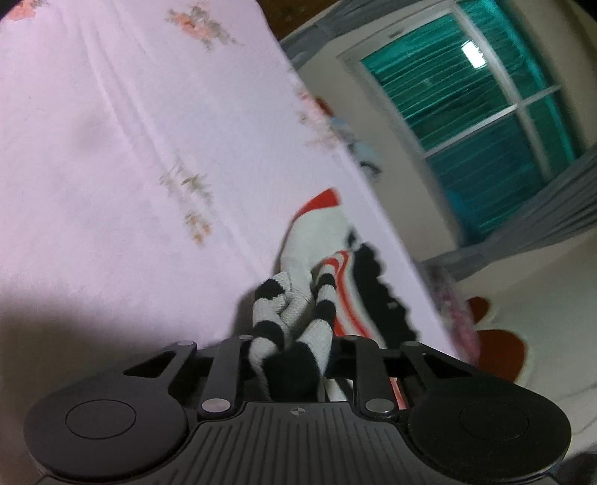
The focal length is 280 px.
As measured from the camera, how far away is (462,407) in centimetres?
5.3

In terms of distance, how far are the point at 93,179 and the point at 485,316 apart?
217.4 cm

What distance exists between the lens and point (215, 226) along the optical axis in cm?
14.5

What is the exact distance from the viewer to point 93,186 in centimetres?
9.1

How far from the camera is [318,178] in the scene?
0.31m

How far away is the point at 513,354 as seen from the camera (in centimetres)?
123.3

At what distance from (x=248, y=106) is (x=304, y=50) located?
1662 millimetres

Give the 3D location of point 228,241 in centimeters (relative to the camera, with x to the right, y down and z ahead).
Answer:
(-3.8, -0.9, 14.8)

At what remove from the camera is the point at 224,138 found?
187 millimetres

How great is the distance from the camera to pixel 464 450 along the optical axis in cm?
3.9

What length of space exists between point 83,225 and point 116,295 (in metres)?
0.03

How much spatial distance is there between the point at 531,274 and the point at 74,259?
2543 millimetres

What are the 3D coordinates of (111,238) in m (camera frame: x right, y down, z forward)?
(-0.075, -0.008, 0.092)

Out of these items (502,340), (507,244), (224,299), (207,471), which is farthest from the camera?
(507,244)

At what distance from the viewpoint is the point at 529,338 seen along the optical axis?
1223 mm

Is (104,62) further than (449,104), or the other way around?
(449,104)

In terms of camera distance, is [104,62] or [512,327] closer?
[104,62]

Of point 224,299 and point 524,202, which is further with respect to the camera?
point 524,202

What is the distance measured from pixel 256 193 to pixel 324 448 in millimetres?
169

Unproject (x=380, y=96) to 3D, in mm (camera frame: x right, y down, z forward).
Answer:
(534, -1070, 1559)

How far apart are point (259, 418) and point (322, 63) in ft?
6.53

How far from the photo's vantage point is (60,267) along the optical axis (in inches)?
2.77

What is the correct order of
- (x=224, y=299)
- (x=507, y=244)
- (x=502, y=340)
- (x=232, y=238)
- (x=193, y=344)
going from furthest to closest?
(x=507, y=244) > (x=502, y=340) > (x=232, y=238) > (x=224, y=299) > (x=193, y=344)
